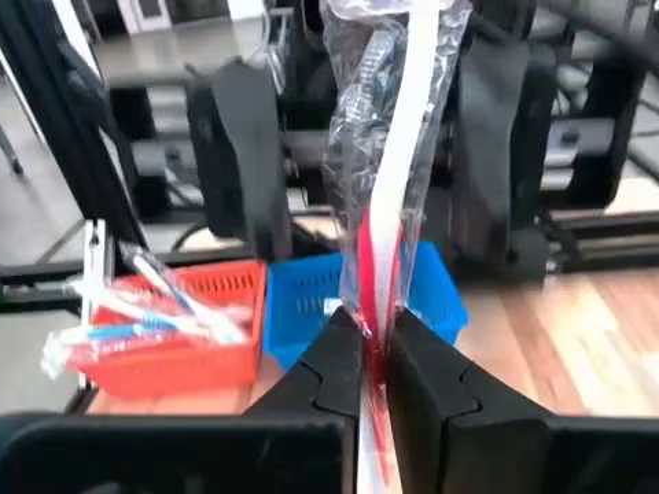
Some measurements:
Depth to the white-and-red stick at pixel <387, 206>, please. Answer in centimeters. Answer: about 9.2cm
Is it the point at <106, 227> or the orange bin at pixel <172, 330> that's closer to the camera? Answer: the orange bin at pixel <172, 330>
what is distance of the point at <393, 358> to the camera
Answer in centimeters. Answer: about 8.5cm
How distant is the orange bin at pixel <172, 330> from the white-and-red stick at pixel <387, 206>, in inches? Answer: about 12.6in
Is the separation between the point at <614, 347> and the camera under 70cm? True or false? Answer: true
